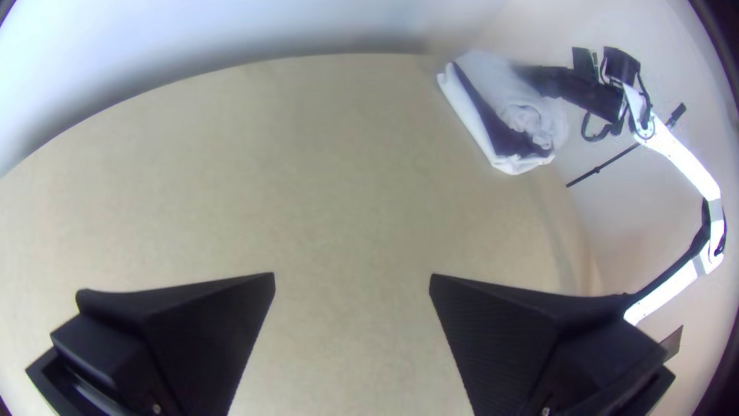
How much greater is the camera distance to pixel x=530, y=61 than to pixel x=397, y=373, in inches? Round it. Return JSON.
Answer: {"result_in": 19}
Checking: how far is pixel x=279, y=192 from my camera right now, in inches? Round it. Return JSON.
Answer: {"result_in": 10}
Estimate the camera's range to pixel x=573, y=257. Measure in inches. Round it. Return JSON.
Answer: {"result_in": 17}
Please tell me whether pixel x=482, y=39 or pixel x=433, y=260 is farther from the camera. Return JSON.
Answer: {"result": "pixel x=482, y=39"}
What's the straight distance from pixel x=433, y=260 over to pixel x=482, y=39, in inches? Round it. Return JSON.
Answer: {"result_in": 39}
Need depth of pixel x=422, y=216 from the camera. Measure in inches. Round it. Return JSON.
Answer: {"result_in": 12}
